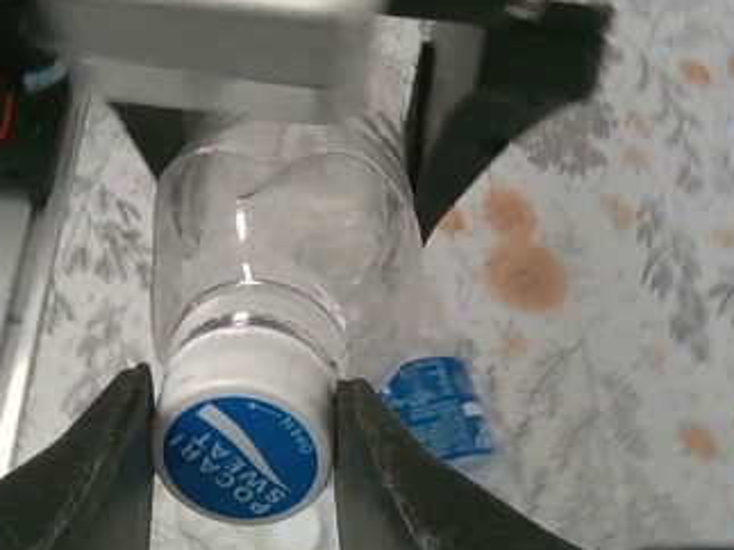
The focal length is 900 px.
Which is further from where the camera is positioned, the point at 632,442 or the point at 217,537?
the point at 632,442

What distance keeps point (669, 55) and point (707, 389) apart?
24.3 cm

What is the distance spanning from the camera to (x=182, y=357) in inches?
5.54

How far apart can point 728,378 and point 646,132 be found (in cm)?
16.6

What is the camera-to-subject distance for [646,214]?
21.49 inches

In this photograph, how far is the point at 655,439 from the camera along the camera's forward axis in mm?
471

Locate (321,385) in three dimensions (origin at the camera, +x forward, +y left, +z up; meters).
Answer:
(0.141, 0.007, -0.017)

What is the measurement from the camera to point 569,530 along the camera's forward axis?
17.18 inches

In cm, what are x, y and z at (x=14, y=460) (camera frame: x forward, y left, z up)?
(39.7, 16.3, -8.6)

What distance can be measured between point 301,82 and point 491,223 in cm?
41.3

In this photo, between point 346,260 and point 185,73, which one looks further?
point 346,260

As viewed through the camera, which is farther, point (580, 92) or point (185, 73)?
point (580, 92)

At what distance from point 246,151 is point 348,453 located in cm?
7.7

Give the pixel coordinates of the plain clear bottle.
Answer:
[264, 251]

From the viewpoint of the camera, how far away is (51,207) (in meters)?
0.469

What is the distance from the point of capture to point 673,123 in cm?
58.8

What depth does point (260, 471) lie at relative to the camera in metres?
0.138

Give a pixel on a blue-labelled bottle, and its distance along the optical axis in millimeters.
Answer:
(437, 403), 387 millimeters

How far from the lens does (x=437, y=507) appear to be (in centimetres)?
9.1
